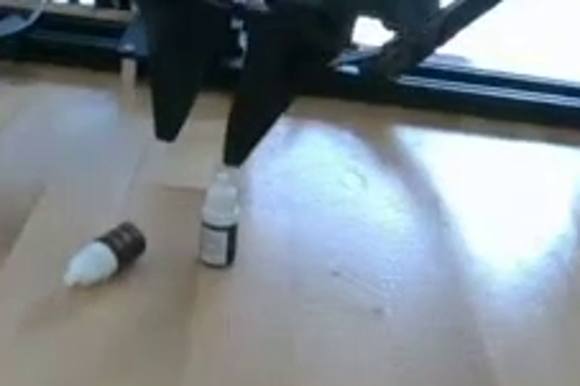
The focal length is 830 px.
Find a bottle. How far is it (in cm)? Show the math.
Location: (118, 246)
Endpoints: (65, 283), (140, 234)
Apparent size = sqrt((140 - 65)^2 + (283 - 234)^2) = 90 px
Actual size ≈ 4.4 cm
Depth = focal length * actual size / apparent size = 830 * 4.4 / 90 = 40.6 cm
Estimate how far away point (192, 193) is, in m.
0.49
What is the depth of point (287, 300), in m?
0.41
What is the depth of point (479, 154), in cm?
61.9
